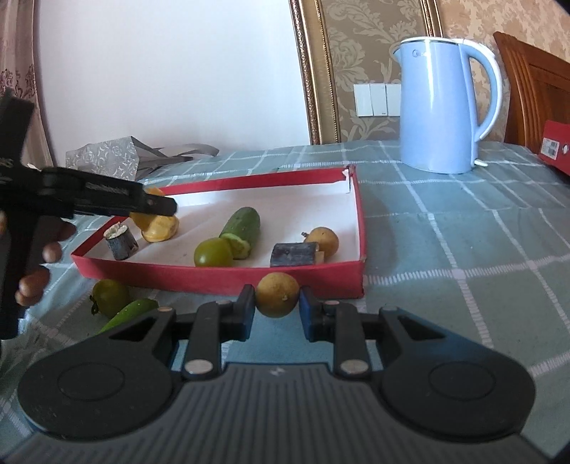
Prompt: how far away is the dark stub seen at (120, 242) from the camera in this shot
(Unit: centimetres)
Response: Around 27 cm.

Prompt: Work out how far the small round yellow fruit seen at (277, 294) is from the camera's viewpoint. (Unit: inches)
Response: Around 5 in.

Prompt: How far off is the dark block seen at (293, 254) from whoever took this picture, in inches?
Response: Around 7 in.

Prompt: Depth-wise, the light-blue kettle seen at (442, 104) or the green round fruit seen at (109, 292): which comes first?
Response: The green round fruit.

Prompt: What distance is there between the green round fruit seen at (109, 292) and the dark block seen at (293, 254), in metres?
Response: Around 0.16 m.

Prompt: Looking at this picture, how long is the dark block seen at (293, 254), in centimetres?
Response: Around 4 cm.

